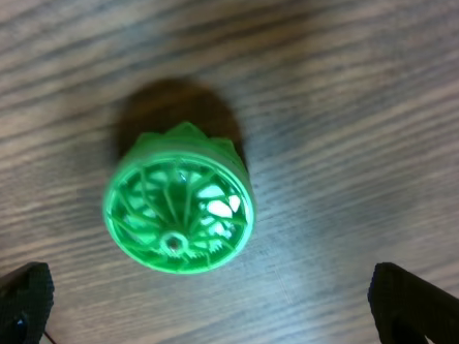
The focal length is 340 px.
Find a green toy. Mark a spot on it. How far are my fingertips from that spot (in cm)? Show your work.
Where the fingertips would meet: pixel (205, 282), depth ~ 9.5 cm
Green toy: pixel (180, 199), depth ~ 10.5 cm
Ahead = object depth - fingertip depth = 10.5 - 9.5 = 1.0 cm
Right of the fingertips ~ -0.8 cm
Down from the fingertips ~ -2.2 cm
Straight-line distance = sqrt(ahead**2 + right**2 + down**2) = sqrt(1.0**2 + (-0.8)**2 + (-2.2)**2) = 2.5 cm
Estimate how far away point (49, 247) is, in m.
0.150
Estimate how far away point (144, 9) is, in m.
0.105
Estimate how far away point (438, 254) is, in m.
0.148
